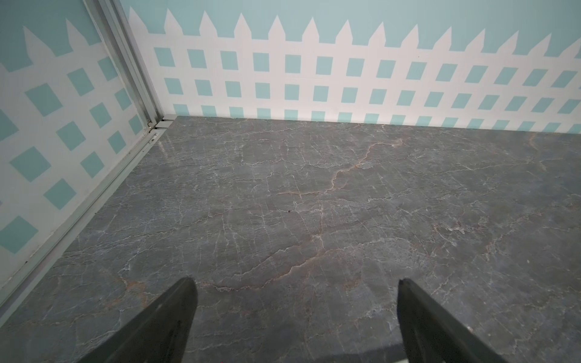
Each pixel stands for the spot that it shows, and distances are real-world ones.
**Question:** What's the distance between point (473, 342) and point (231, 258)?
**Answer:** 19.3 cm

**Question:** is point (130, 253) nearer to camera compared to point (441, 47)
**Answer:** yes

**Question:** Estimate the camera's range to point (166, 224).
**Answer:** 23.4 cm

